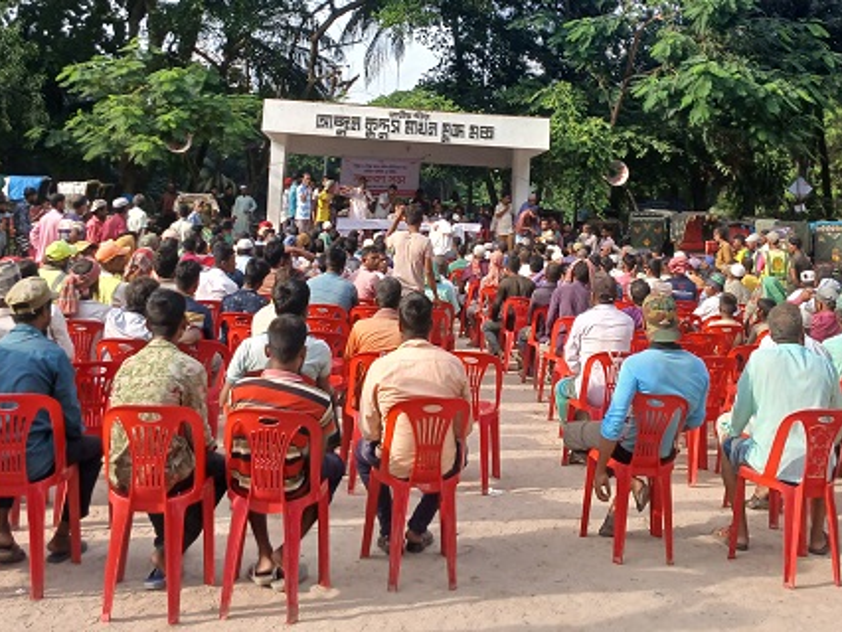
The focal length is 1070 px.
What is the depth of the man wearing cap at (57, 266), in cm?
750.4
